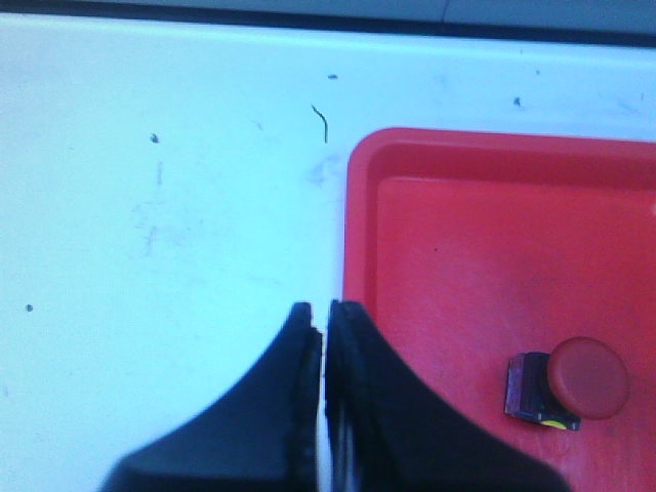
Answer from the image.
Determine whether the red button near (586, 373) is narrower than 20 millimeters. no
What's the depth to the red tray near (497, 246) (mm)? Roughly 351 millimeters.
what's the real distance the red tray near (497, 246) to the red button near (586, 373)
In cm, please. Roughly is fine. I get 12 centimeters.
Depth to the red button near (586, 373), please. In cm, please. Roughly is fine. Approximately 24 centimeters.
